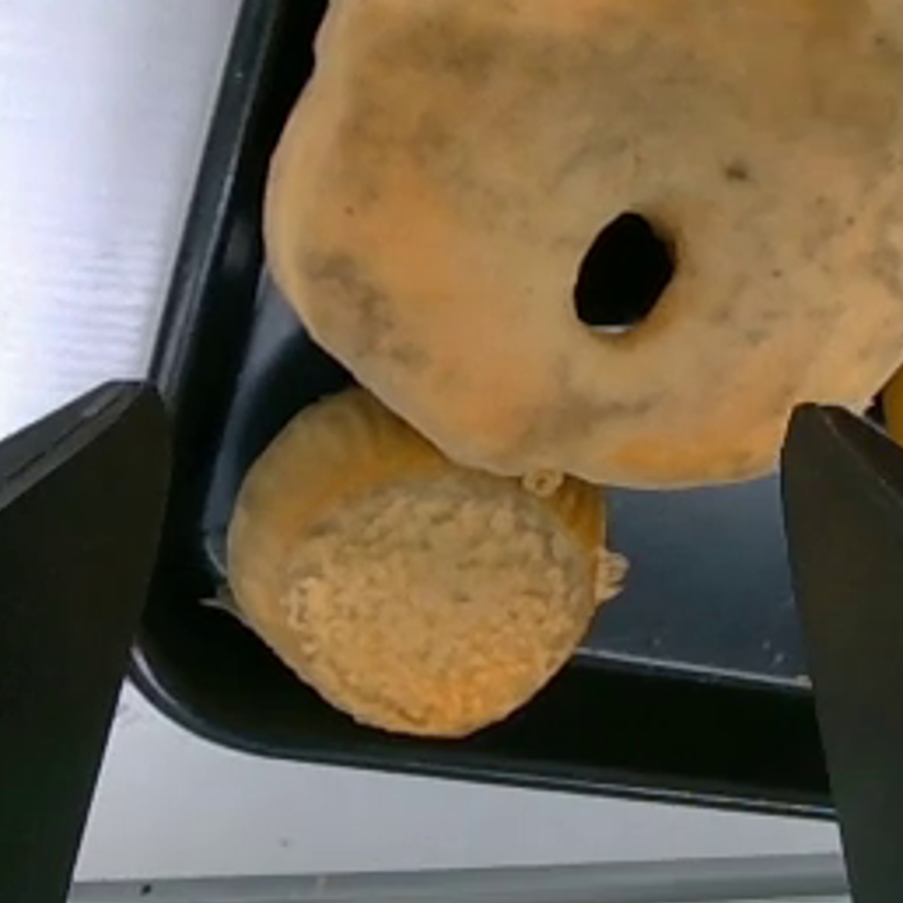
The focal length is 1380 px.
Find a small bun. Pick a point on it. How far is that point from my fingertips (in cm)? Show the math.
Where the fingertips would meet: at (465, 422), depth ~ 14.9 cm
Small bun: at (418, 589), depth ~ 23.1 cm
Ahead = object depth - fingertip depth = 23.1 - 14.9 = 8.2 cm
Right of the fingertips ~ -1.1 cm
Down from the fingertips ~ 3.7 cm
Distance = sqrt(ahead**2 + right**2 + down**2) = sqrt(8.2**2 + (-1.1)**2 + 3.7**2) = 9.1 cm
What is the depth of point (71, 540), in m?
0.121
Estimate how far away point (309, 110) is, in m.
0.198
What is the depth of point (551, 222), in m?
0.203
